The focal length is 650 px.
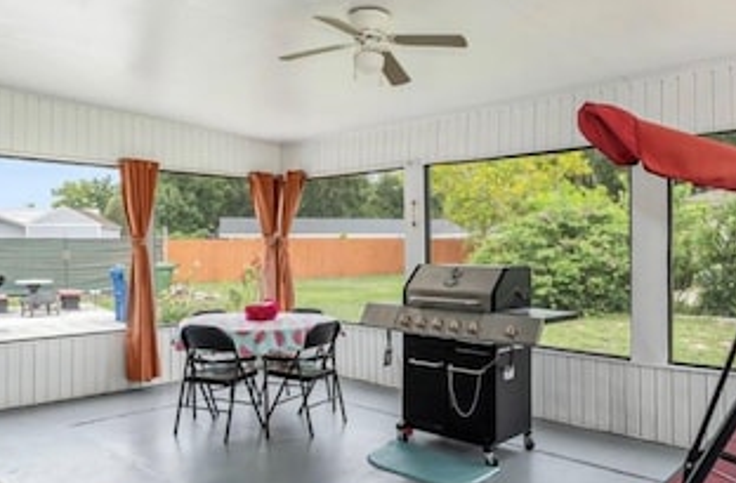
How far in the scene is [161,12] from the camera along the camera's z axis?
346 cm

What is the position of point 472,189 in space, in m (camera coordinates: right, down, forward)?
(0.97, -0.47, 6.02)

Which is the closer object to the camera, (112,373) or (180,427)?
(180,427)

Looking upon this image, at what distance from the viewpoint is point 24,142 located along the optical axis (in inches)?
208

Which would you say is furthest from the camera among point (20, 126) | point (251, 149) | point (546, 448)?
point (251, 149)

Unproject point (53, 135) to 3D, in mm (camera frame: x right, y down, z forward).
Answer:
(-2660, -890, 5444)

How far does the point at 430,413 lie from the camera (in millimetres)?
4302

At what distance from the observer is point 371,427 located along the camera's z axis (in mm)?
4851

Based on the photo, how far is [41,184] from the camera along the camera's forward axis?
555cm

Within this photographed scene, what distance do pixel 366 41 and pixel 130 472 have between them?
9.30 ft

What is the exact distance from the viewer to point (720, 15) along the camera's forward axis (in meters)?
3.40

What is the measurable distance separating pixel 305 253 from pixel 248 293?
786 mm

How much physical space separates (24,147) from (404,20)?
352cm

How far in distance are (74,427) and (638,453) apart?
3.96 m

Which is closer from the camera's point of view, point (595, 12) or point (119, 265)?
point (595, 12)

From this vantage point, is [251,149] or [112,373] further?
[251,149]

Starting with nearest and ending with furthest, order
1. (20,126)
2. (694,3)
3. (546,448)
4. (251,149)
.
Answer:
(694,3), (546,448), (20,126), (251,149)

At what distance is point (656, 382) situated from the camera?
4.50 metres

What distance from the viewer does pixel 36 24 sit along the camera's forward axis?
3.68 meters

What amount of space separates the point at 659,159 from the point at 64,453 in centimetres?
391

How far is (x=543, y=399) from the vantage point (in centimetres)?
513

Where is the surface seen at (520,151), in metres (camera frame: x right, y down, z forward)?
(1.24, -0.73, 5.34)

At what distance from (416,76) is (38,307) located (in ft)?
12.4
